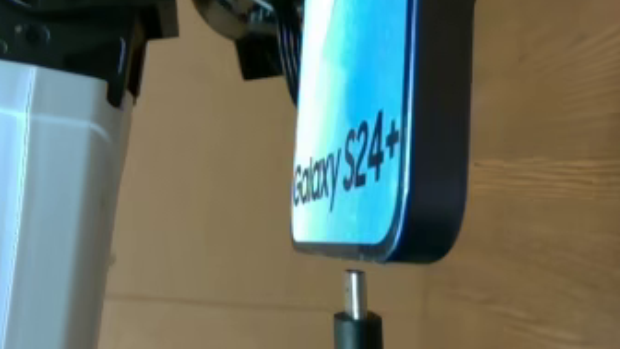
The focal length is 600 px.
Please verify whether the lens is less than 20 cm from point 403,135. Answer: yep
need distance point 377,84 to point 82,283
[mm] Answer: My estimate is 188 mm.
